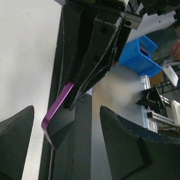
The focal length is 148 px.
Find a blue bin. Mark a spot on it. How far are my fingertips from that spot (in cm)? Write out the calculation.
Where the fingertips would meet: at (66, 109), depth ≈ 14.9 cm
Blue bin: at (138, 56), depth ≈ 65.1 cm
Forward = object depth − fingertip depth = 65.1 − 14.9 = 50.2 cm
Right of the fingertips ≈ 31.6 cm
Down from the fingertips ≈ -17.7 cm
Total distance = √(forward² + right² + down²) = √(50.2² + 31.6² + (-17.7)²) = 61.9 cm
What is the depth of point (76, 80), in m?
0.184
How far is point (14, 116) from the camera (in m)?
0.112
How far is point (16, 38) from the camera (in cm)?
42.9
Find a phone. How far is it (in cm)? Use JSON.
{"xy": [59, 113], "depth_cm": 17.8}
